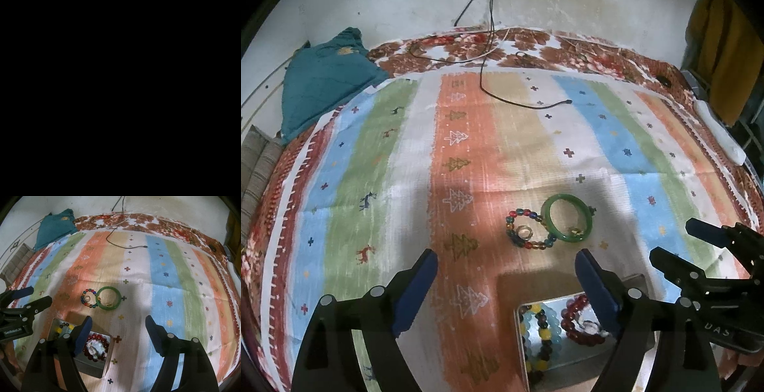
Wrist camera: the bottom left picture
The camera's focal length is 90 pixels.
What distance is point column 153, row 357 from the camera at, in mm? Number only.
176
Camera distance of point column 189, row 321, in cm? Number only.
21.9
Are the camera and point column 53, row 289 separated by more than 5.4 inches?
yes
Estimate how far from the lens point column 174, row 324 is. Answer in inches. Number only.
8.6
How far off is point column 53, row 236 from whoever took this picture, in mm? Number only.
477
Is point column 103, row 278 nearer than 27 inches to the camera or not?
yes
